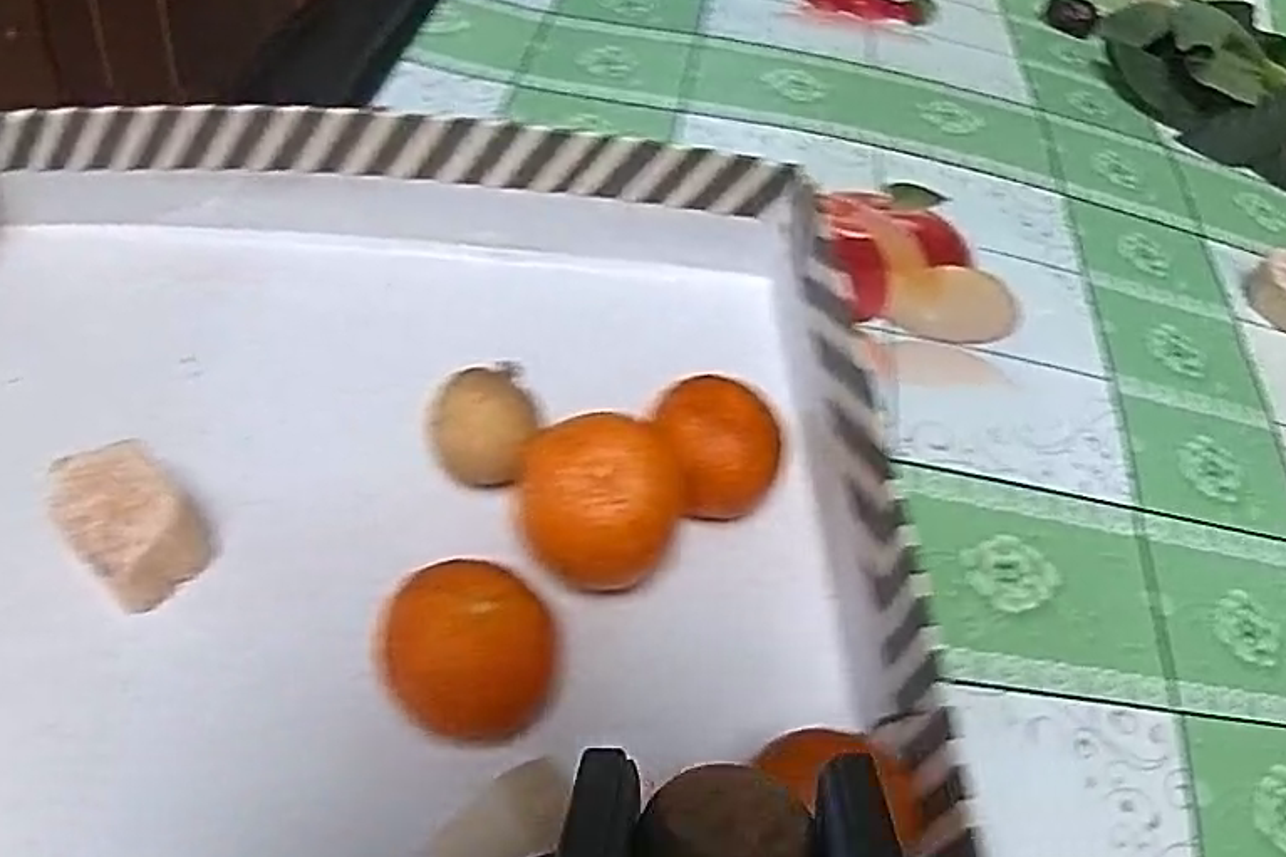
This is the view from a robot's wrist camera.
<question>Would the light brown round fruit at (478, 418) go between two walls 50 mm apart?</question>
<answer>yes</answer>
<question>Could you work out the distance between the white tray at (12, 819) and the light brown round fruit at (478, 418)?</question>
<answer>120 mm</answer>
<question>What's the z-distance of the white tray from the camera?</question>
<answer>149 mm</answer>
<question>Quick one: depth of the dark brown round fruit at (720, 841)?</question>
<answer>108 mm</answer>
